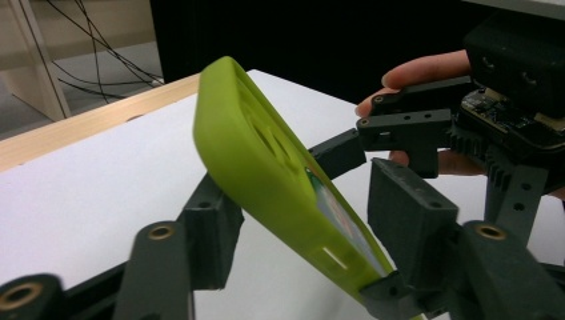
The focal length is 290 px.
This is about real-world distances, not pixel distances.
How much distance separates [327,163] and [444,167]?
75mm

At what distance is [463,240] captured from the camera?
6.4 centimetres

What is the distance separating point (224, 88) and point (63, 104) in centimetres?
172.2

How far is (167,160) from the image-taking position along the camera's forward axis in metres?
0.329

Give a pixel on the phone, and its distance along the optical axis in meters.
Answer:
(267, 160), 0.070 meters

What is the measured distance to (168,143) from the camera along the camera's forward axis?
35.5 centimetres

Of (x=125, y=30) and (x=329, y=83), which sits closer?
(x=329, y=83)

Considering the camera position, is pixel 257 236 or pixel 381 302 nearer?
pixel 381 302

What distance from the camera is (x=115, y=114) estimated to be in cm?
43.2

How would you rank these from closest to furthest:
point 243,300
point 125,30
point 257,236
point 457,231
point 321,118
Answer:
point 457,231 < point 243,300 < point 257,236 < point 321,118 < point 125,30

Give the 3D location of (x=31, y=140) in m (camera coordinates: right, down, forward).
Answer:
(-0.313, -0.024, 0.359)

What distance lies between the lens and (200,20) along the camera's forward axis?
1.256 m

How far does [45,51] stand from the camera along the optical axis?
49.80 inches

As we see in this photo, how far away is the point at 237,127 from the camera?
0.226 feet

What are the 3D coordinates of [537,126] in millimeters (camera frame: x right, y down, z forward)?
(104, -14, 116)

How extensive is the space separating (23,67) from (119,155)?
53.96 inches

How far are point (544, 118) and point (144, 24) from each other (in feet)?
6.102

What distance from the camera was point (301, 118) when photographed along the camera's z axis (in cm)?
44.2
